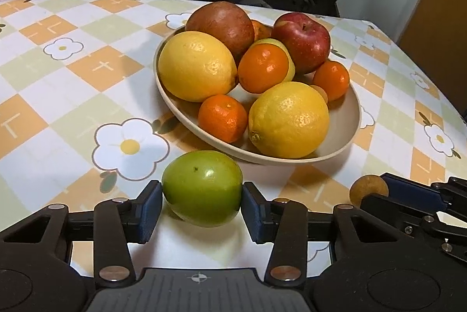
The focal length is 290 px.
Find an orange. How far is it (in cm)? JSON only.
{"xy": [332, 76], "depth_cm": 25.5}
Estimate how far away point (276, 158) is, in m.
0.19
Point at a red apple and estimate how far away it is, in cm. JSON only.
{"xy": [306, 39], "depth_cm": 25.8}
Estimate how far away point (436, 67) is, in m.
0.62
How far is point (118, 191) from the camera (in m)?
0.18
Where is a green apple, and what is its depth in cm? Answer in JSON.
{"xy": [202, 183], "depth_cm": 14.0}
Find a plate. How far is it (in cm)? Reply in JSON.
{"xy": [345, 111], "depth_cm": 25.6}
